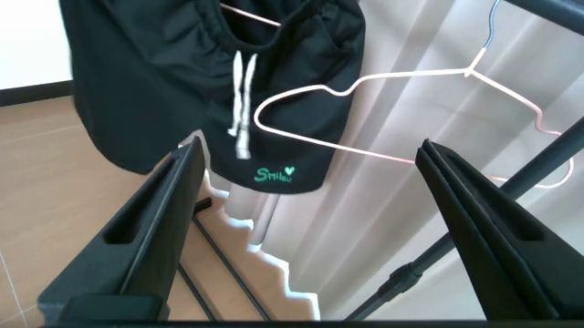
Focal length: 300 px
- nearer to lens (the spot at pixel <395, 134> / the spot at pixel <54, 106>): the spot at pixel <395, 134>
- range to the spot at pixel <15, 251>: 104.6 centimeters
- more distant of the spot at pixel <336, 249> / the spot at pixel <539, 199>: the spot at pixel <336, 249>
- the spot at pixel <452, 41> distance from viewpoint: 51.7 centimeters
